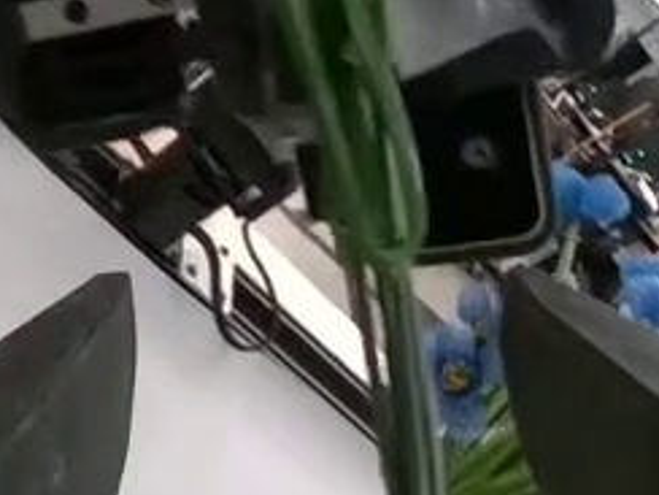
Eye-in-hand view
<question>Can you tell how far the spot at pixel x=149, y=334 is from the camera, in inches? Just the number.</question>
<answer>21.8</answer>
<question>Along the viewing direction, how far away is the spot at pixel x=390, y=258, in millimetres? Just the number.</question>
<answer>99</answer>
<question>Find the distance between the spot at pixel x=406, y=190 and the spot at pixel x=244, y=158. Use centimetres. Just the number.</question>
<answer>48.5</answer>
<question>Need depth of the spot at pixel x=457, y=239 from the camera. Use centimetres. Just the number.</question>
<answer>20.3</answer>
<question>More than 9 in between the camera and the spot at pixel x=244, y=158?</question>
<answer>yep</answer>
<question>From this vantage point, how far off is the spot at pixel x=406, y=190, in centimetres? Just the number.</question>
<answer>9.6</answer>
